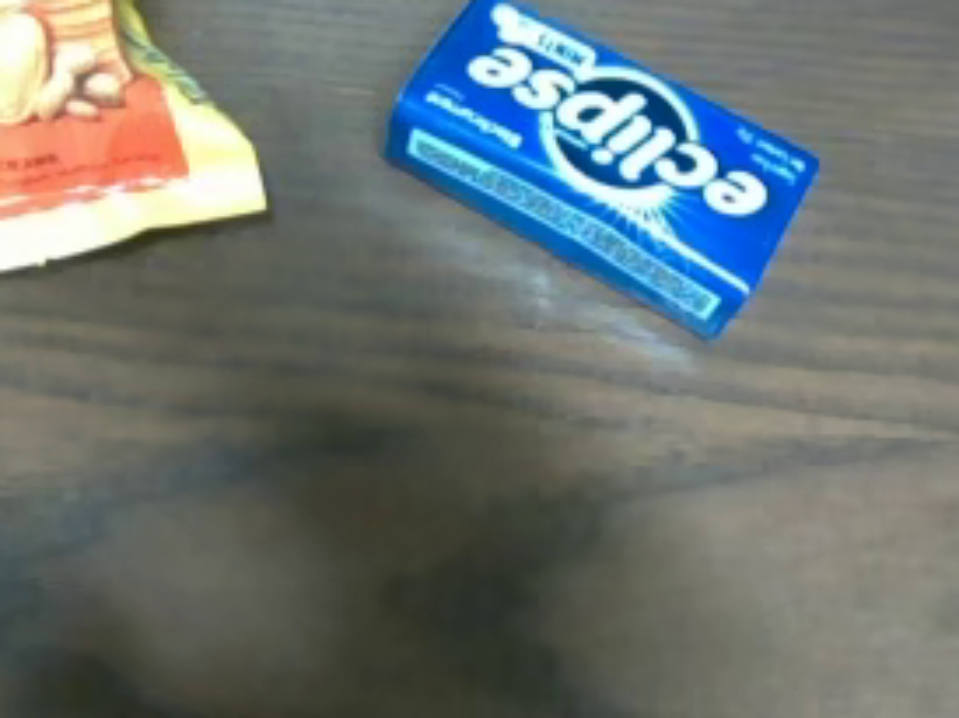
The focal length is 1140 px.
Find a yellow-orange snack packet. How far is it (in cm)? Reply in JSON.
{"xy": [92, 155], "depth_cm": 21.0}
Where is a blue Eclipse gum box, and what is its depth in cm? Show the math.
Position in the image: (568, 141)
Opposite edges: (424, 60), (776, 255)
Apparent span = √((776 − 424)² + (255 − 60)²) = 402 px
Real span ≈ 7.6 cm
Distance = focal length × real span ÷ apparent span = 1140 × 7.6 ÷ 402 = 21.6 cm
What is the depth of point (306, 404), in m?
0.22
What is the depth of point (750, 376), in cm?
22.4
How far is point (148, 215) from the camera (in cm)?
21.3
